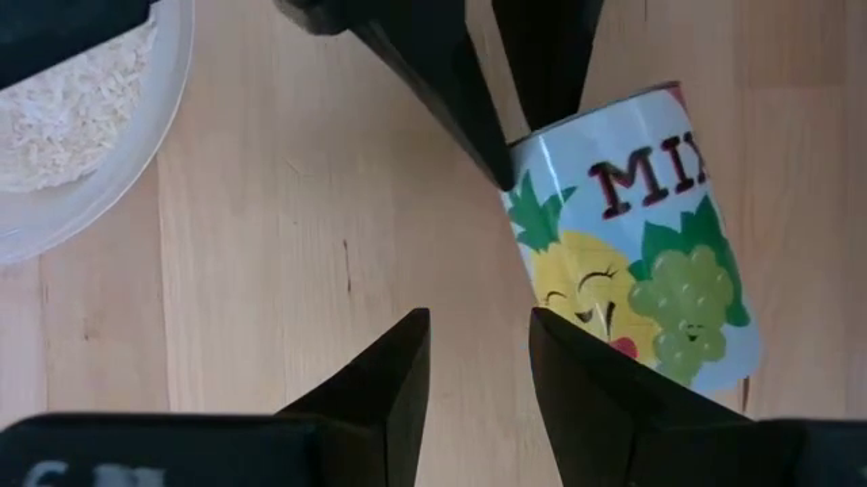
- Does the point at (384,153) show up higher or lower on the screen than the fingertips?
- higher
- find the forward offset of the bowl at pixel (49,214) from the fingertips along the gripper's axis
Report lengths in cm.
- about 6.1 cm
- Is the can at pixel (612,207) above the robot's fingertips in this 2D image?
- yes
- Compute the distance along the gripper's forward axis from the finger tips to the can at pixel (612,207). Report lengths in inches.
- about 0.8 in
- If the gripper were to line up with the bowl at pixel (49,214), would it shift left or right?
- left
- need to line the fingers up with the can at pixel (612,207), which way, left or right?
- right
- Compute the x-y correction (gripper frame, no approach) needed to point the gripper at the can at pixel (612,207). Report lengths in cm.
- 3.8 cm right, 2.5 cm up
